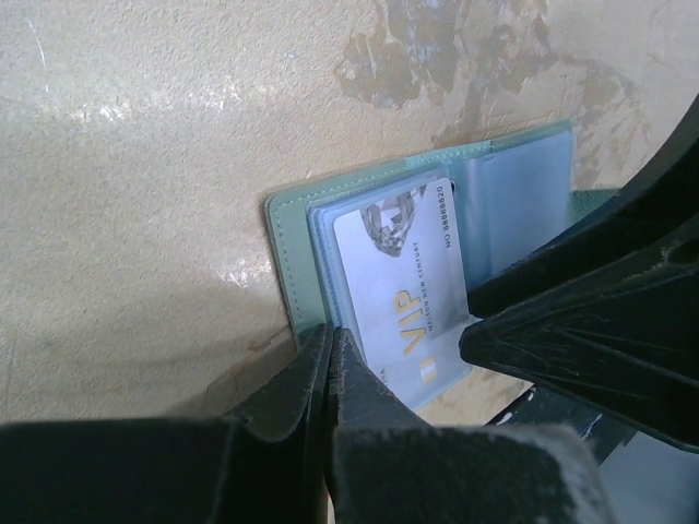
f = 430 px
**What distance separates the point at column 206, row 325 from the camera?
A. 208 millimetres
B. 129 millimetres
C. 50 millimetres
D. 80 millimetres**
B

**What's the z-distance of the point at column 417, row 215 from the camera?
A. 498 millimetres
B. 158 millimetres
C. 231 millimetres
D. 340 millimetres**
B

**Guess how far the point at column 523, row 312 is from the lens.
A. 87 millimetres
B. 147 millimetres
C. 247 millimetres**
B

**Between the point at column 644, row 300 and the point at column 135, row 505, what's the distance?
A. 91 millimetres
B. 141 millimetres**
B

**does the point at column 49, row 114 sit closer to the lens than the point at column 267, row 128 does
A. Yes
B. No**
A

**distance from camera to the point at column 135, row 505?
A. 29 millimetres
B. 14 millimetres**
A

